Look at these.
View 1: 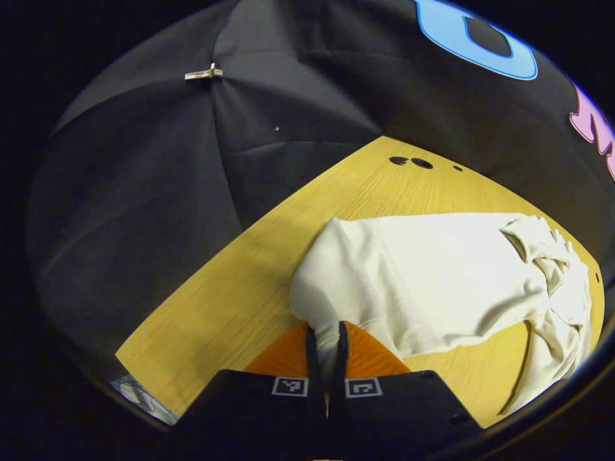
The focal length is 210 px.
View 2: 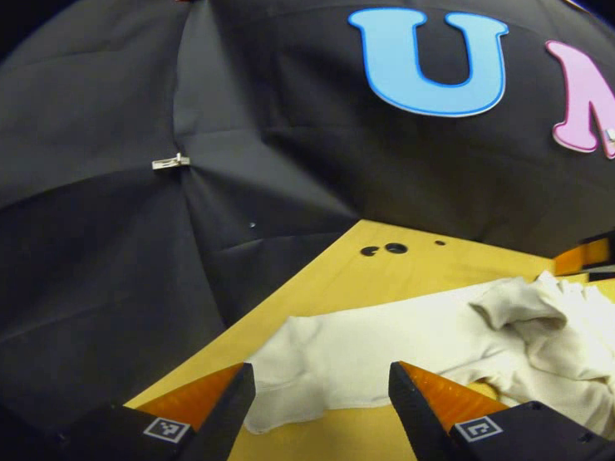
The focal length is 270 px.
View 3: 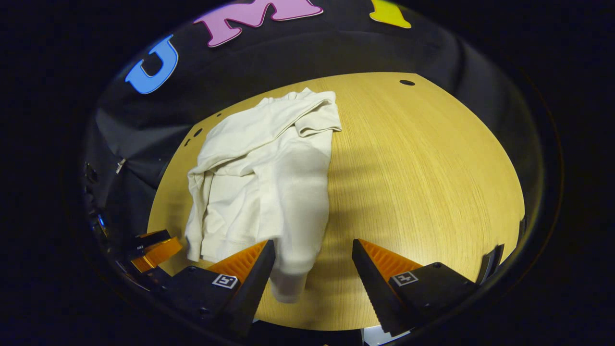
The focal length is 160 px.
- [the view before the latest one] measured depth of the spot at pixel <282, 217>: 748 millimeters
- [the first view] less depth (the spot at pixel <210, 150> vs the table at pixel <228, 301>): the table at pixel <228, 301>
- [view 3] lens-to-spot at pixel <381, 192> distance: 198 millimeters
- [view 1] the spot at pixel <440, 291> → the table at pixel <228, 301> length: 202 millimeters
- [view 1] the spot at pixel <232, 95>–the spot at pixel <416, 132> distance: 498 millimeters
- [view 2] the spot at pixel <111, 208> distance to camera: 486 millimeters
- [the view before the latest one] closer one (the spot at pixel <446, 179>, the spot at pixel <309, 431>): the spot at pixel <309, 431>
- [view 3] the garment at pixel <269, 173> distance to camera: 243 millimeters
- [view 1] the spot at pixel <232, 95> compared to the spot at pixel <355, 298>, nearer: the spot at pixel <355, 298>
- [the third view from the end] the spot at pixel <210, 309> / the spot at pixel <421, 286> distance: 198 millimeters
